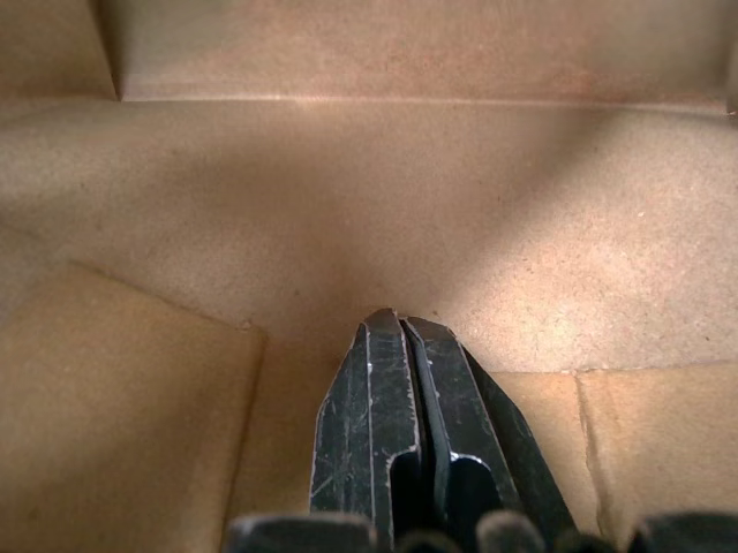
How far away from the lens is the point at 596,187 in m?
0.12

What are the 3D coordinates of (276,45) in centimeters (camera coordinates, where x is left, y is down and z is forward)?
(2.2, -6.0, 11.6)

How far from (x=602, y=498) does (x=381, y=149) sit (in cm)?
9.0

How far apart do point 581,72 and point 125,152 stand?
0.12 m

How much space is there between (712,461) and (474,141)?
0.09 metres

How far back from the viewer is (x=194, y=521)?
0.243 ft

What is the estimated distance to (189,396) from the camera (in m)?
0.09

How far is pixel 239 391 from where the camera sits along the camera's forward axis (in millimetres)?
90

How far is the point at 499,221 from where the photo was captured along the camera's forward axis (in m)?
0.11

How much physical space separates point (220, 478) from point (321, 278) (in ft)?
0.15

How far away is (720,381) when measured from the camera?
0.09 metres

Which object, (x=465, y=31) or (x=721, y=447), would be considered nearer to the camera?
(x=721, y=447)

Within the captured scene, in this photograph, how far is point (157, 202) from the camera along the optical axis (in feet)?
0.36

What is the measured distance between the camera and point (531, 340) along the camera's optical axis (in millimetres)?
100

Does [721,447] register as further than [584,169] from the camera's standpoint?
No

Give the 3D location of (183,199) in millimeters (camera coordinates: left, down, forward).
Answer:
(43, -19, 109)

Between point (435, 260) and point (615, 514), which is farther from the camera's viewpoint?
point (435, 260)

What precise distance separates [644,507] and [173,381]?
0.286 feet

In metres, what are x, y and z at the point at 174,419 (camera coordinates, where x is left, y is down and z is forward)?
(0.034, 0.026, 0.083)

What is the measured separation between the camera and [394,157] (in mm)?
117

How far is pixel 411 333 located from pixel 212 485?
4.3 centimetres
